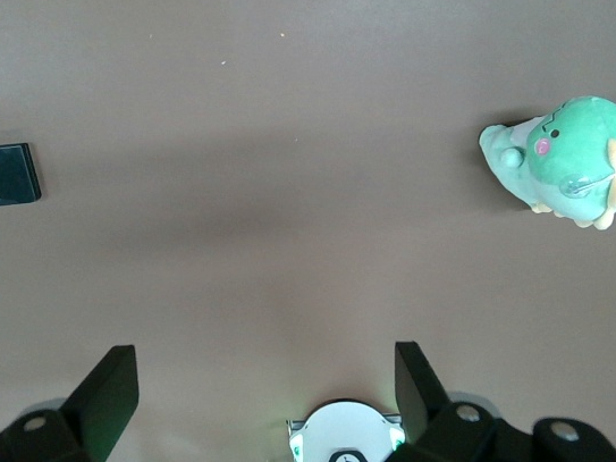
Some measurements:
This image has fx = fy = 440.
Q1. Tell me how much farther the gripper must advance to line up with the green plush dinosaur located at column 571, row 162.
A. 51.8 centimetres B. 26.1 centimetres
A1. B

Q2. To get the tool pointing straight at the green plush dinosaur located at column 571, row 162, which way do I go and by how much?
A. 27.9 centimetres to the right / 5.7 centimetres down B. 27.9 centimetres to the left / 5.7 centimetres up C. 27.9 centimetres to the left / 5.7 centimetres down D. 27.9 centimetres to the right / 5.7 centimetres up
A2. D

